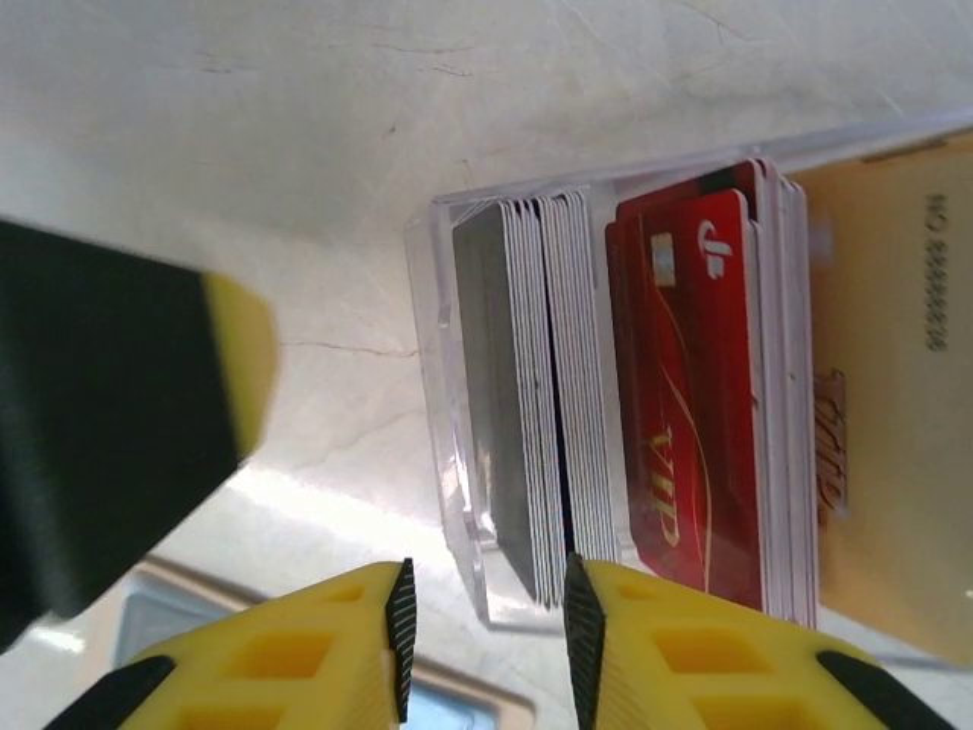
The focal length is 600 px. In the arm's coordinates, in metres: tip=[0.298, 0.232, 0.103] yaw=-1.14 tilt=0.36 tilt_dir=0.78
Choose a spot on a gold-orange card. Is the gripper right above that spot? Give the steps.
Gold-orange card: pixel (899, 380)
Where the gripper would land: (509, 510)
Error right in the picture ≈ 0.070 m
Error up in the picture ≈ 0.030 m
Picture right, in the arm's axes = (cos(yaw), sin(yaw)) = (cos(-1.14), sin(-1.14)) = (0.418, -0.909)
Picture up, in the arm's axes = (-sin(yaw), cos(yaw)) = (0.909, 0.418)
Move = error right * picture right + error up * picture up = 0.070 * (0.418, -0.909) + 0.030 * (0.909, 0.418) = (0.057, -0.051) m
Goal = tip + move = (0.298, 0.232) + (0.057, -0.051) = (0.355, 0.181) m
Distance to move = sqrt(0.057^2 + (-0.051)^2) = 0.076 m
Lined up (within 0.02 m)? 0.076 >= 0.02, so no
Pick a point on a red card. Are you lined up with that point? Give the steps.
Red card: pixel (684, 443)
Where the gripper would land: (509, 510)
Error right in the picture ≈ 0.038 m
Error up in the picture ≈ 0.015 m
Picture right, in the arm's axes = (cos(yaw), sin(yaw)) = (cos(-1.14), sin(-1.14)) = (0.418, -0.909)
Picture up, in the arm's axes = (-sin(yaw), cos(yaw)) = (0.909, 0.418)
Move = error right * picture right + error up * picture up = 0.038 * (0.418, -0.909) + 0.015 * (0.909, 0.418) = (0.030, -0.028) m
Goal = tip + move = (0.298, 0.232) + (0.030, -0.028) = (0.328, 0.204) m
Distance to move = sqrt(0.030^2 + (-0.028)^2) = 0.041 m
Lined up (within 0.02 m)? 0.041 >= 0.02, so no
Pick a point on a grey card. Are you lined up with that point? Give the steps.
Grey card: pixel (494, 394)
Where the gripper would land: (509, 510)
Error right in the picture ≈ -0.004 m
Error up in the picture ≈ 0.023 m
Picture right, in the arm's axes = (cos(yaw), sin(yaw)) = (cos(-1.14), sin(-1.14)) = (0.418, -0.909)
Picture up, in the arm's axes = (-sin(yaw), cos(yaw)) = (0.909, 0.418)
Move = error right * picture right + error up * picture up = -0.004 * (0.418, -0.909) + 0.023 * (0.909, 0.418) = (0.019, 0.013) m
Goal = tip + move = (0.298, 0.232) + (0.019, 0.013) = (0.317, 0.245) m
Distance to move = sqrt(0.019^2 + 0.013^2) = 0.023 m
Lined up (within 0.02 m)? 0.023 >= 0.02, so no
